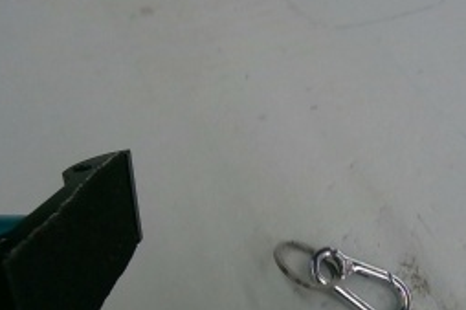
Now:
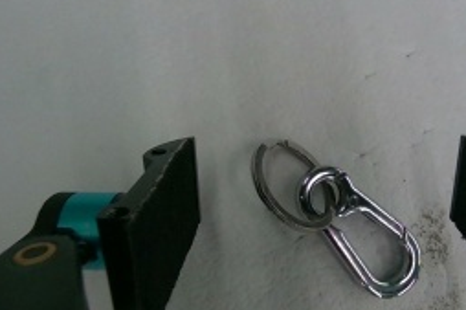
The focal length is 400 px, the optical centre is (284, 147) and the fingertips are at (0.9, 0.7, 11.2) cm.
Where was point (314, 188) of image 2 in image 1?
[320, 266]
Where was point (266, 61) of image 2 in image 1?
[262, 196]
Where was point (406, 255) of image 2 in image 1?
[400, 296]
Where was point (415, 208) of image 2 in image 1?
[394, 261]
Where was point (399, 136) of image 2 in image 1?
[364, 217]
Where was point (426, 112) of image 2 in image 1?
[376, 197]
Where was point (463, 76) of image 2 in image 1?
[391, 167]
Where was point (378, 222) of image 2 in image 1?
[371, 275]
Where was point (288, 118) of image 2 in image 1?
[288, 227]
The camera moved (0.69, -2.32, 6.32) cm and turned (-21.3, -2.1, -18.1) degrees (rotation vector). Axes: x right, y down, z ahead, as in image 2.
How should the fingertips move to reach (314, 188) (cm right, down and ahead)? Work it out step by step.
In image 1: (320, 266)
Lens distortion: small
Without the rotation = (320, 266) rotated by (21.3, 2.1, 18.1) degrees = (319, 124)
Shift in y = 124 - 188 = -64 px
Pixels from centre = 124 - 147 = -23 px
Depth = (focal length * move down - pixels from centre * move ahead) / shift = (400 * (-2.32) - (-23) * 6.32) / (-64) = (-928 - (-145.36)) / (-64) = -782.64 / (-64) = 12.2 cm
Right of the camera = (x - centre x) * depth / focal length = (314 - 284) * 12.2 / 400 = 0.9 cm
Down from the camera = (y - centre y) * depth / focal length = (188 - 147) * 12.2 / 400 = 1.3 cm
Offset = (right, down, depth) - fingertips = (0.9, 1.3, 12.2) - (0.9, 0.7, 11.2) = (0.0, 0.6, 1.0) cm
Would the fingertips close on that exact spot? maybe
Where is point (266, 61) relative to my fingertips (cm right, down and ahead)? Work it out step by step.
In image 1: (262, 196)
Lens distortion: small
Without the rotation = (262, 196) rotated by (21.3, 2.1, 18.1) degrees = (286, 40)
Shift in y = 40 - 61 = -21 px
Pixels from centre = 40 - 147 = -107 px
Depth = (focal length * move down - pixels from centre * move ahead) / shift = (400 * (-2.32) - (-107) * 6.32) / (-21) = (-928 - (-676.24)) / (-21) = -251.76 / (-21) = 12.0 cm
Right of the camera = (x - centre x) * depth / focal length = (266 - 284) * 12.0 / 400 = -0.5 cm
Down from the camera = (y - centre y) * depth / focal length = (61 - 147) * 12.0 / 400 = -2.6 cm
Offset = (right, down, depth) - fingertips = (-0.5, -2.6, 12.0) - (0.9, 0.7, 11.2) = (-1.4, -3.3, 0.8) cm
Would the fingertips close on that exact spot? no
